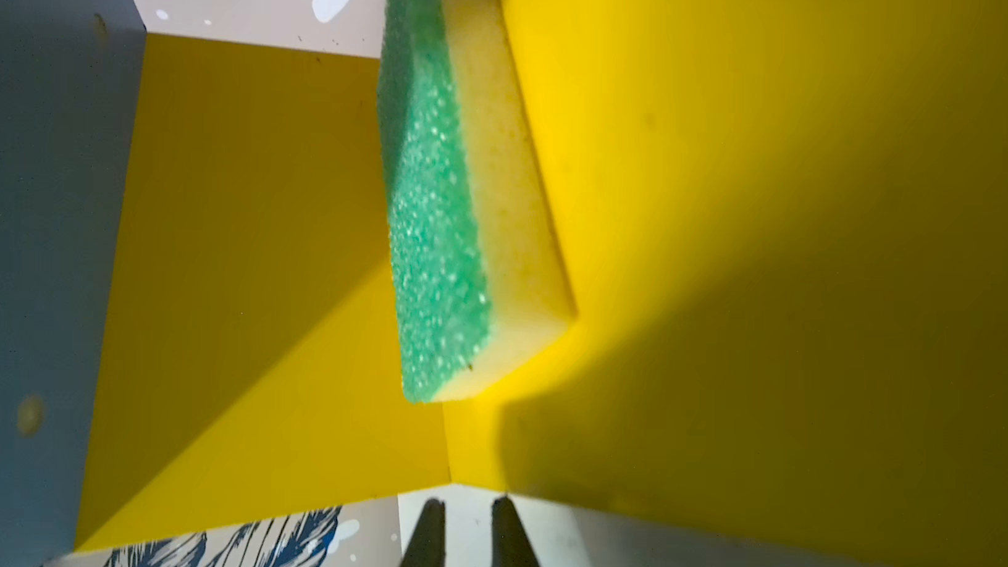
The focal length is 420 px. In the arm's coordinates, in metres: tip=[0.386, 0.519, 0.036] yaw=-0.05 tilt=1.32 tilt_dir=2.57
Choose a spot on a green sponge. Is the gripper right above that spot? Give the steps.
Green sponge: pixel (433, 204)
Where the gripper would land: (567, 500)
Error right in the picture ≈ 0.007 m (measured in the arm's xy plane; from this camera angle, the point appears left of the landing spot)
Error up in the picture ≈ 0.064 m
Picture right, in the arm's axes = (cos(yaw), sin(yaw)) = (cos(-0.05), sin(-0.05)) = (0.999, -0.050)
Picture up, in the arm's axes = (-sin(yaw), cos(yaw)) = (0.050, 0.999)
Move = error right × picture right + error up × picture up = 0.007 × (0.999, -0.050) + 0.064 × (0.050, 0.999) = (0.010, 0.064) m
Goal = tip + move = (0.386, 0.519) + (0.010, 0.064) = (0.396, 0.583) m
Length of the move = √(0.010² + 0.064²) = 0.065 m
Lined up (within 0.02 m)? 0.065 ≥ 0.02, so no
